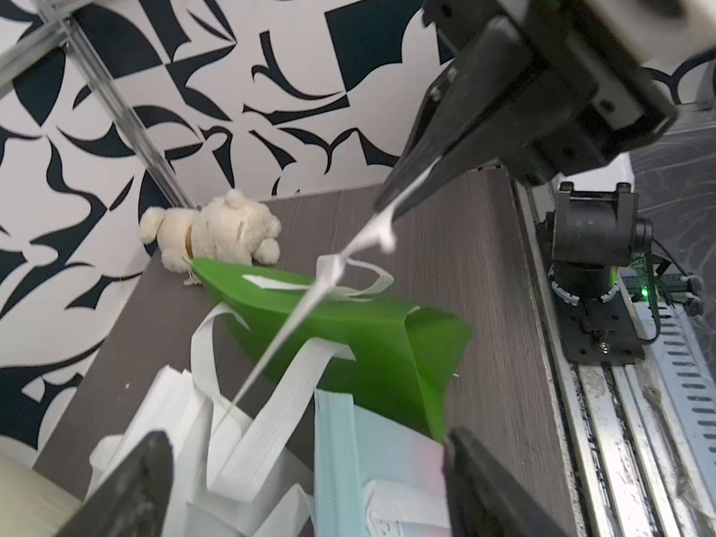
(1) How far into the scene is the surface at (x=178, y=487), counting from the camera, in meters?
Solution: About 0.277 m
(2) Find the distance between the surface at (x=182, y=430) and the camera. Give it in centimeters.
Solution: About 28.5 cm
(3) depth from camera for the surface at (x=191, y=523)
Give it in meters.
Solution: About 0.279 m
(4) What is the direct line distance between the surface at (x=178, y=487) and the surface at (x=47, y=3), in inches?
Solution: About 31.1 in
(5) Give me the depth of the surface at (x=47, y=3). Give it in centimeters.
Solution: About 60.4 cm
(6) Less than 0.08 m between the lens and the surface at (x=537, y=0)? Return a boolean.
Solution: False
